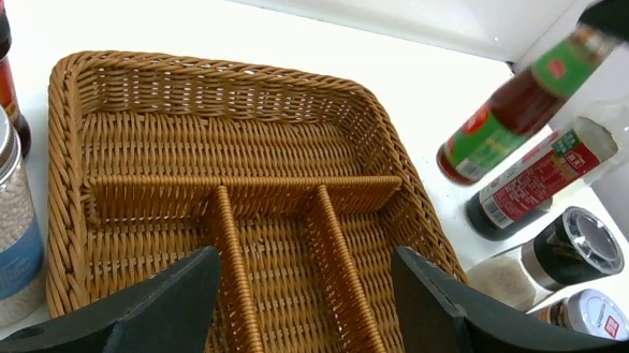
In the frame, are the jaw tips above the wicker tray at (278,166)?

No

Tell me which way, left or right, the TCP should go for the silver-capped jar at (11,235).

Left

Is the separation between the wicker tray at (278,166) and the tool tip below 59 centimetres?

Yes

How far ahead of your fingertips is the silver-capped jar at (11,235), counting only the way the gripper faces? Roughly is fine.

3 centimetres

